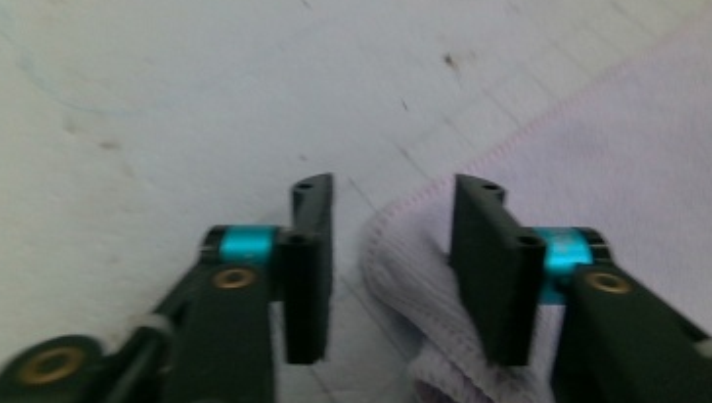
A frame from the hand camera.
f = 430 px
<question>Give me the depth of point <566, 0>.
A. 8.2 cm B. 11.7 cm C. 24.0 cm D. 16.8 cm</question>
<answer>D</answer>
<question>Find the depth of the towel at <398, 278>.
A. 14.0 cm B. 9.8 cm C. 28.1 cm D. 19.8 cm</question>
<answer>B</answer>
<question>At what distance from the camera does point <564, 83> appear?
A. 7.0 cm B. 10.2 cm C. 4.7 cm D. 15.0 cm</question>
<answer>D</answer>
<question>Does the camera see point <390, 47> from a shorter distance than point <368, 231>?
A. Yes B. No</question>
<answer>B</answer>
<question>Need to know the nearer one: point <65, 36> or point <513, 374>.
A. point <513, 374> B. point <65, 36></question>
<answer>A</answer>
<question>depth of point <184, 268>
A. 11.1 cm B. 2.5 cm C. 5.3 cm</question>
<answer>A</answer>
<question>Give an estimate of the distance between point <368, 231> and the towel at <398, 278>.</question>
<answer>1.8 cm</answer>
